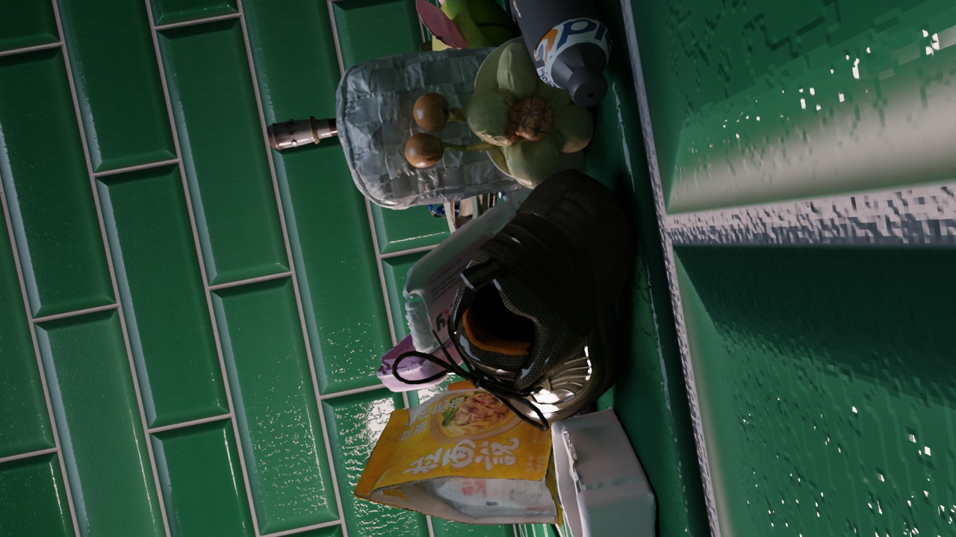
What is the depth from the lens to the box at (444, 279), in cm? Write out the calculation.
Edges: (507, 193), (427, 387)
Real size across the line of sight ≈ 16.9 cm
Size in pixels = √((507 - 427)² + (387 - 193)²) = 210 px
Focal length ≈ 690 px
Distance from the camera = focal length · real size / size in pixels = 690 · 16.9 / 210 = 55.5 cm
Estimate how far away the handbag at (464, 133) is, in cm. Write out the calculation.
Edges: (343, 151), (589, 110)
Real size across the line of sight ≈ 17.3 cm
Size in pixels = √((589 - 343)² + (151 - 110)²) = 249 px
Distance from the camera = focal length · real size / size in pixels = 690 · 17.3 / 249 = 47.9 cm
